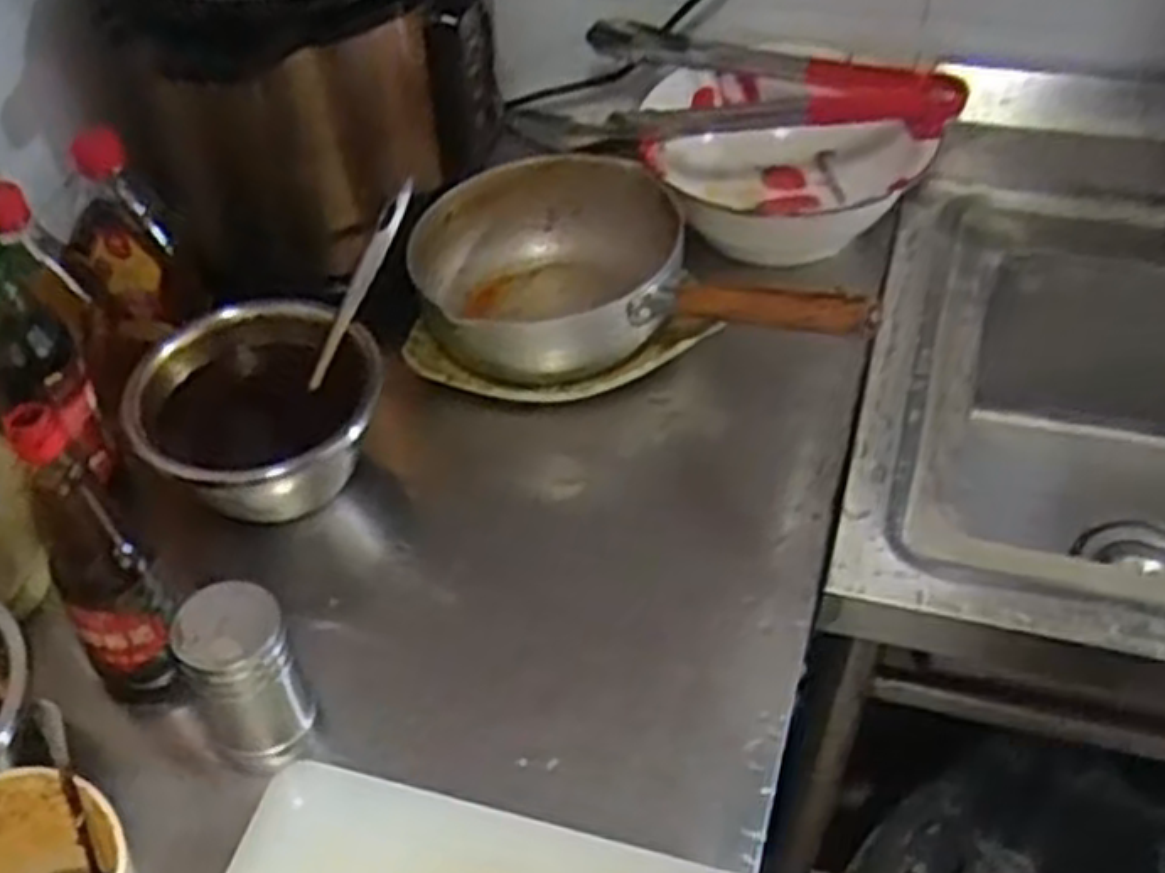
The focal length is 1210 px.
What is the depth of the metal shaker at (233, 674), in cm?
70.2
